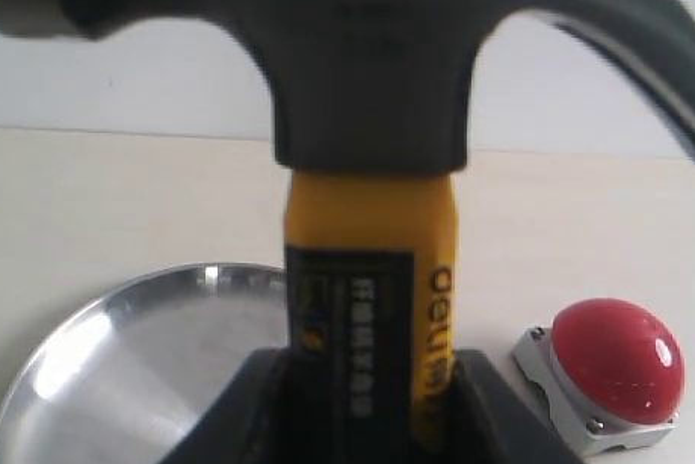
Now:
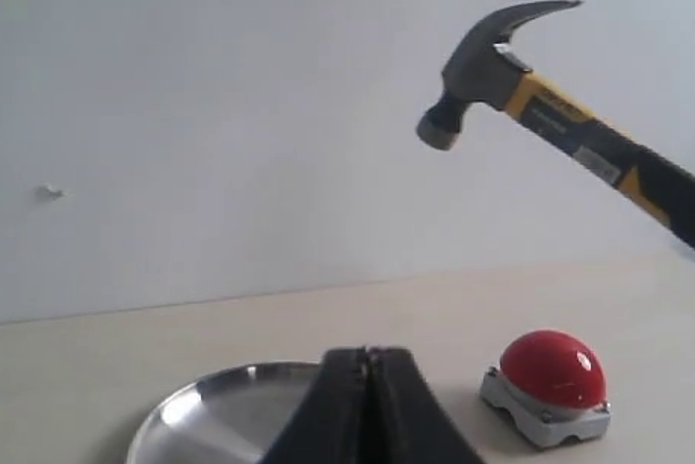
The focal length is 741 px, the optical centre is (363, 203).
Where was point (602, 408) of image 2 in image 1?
[668, 420]
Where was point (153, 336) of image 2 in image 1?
[91, 187]
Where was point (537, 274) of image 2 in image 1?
[608, 169]
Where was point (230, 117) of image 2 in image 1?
out of view
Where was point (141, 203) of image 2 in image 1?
hidden
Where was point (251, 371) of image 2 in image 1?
[211, 274]
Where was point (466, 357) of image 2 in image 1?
[500, 289]
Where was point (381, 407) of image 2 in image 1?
on the gripper
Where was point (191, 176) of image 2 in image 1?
out of view
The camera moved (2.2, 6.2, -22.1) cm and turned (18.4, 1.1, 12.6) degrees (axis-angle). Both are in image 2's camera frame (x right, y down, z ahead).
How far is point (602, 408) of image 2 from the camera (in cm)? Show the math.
Match in image 1: (668, 420)
Lens distortion: small
With the camera's turn undone = (668, 420) rotated by (-18.4, -1.1, -12.6) degrees = (769, 623)
Disparity in y = 623 − 408 = 215 px
Pixels from centre = 623 − 203 = 420 px
Depth = (focal length × move down − pixels from centre × move ahead) / disparity = (741 × 6.2 − 420 × (-22.1)) / 215 = (4594.2 − (-9282)) / 215 = 13876.2 / 215 = 64.5 cm
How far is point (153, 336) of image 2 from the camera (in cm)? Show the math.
Match in image 1: (91, 187)
Lens distortion: small
With the camera's turn undone = (91, 187) rotated by (-18.4, -1.1, -12.6) degrees = (88, 498)
Disparity in y = 498 − 336 = 162 px
Pixels from centre = 498 − 203 = 295 px
Depth = (focal length × move down − pixels from centre × move ahead) / disparity = (741 × 6.2 − 295 × (-22.1)) / 162 = (4594.2 − (-6519.5)) / 162 = 11113.7 / 162 = 68.6 cm
